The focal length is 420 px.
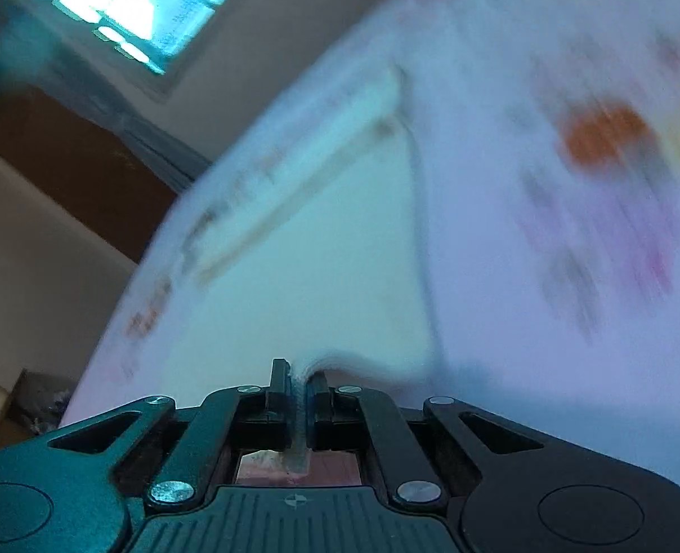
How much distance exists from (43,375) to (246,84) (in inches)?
77.50

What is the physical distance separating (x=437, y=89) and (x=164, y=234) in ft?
3.719

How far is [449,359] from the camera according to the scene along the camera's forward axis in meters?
0.205

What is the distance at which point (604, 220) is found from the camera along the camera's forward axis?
17.7cm

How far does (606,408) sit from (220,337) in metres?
0.384

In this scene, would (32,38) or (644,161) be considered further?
(32,38)

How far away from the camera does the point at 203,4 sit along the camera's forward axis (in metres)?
1.704

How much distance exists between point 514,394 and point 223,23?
81.11 inches

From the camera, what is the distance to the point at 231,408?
8.7 centimetres

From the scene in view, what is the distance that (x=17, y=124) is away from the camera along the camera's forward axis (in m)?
2.022

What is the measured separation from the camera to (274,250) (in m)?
0.464

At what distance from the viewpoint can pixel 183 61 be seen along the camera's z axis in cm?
181.9

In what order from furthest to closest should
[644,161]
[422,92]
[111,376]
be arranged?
[111,376] → [422,92] → [644,161]

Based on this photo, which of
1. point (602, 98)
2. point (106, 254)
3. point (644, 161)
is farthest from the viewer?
point (106, 254)

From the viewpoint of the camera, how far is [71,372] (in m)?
2.111

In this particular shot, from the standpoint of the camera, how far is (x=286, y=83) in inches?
73.27

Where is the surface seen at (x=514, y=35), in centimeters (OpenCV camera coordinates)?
(17.6, -23.1, 33.7)

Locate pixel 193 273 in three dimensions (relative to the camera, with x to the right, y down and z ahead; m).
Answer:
(-0.251, -0.004, 0.691)

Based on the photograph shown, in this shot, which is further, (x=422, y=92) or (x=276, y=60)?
(x=276, y=60)

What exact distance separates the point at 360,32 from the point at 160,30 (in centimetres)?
151.8

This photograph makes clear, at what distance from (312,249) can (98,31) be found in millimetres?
2242

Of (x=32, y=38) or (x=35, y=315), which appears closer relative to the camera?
(x=32, y=38)

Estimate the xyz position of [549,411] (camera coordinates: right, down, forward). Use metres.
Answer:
(0.086, 0.054, 0.150)
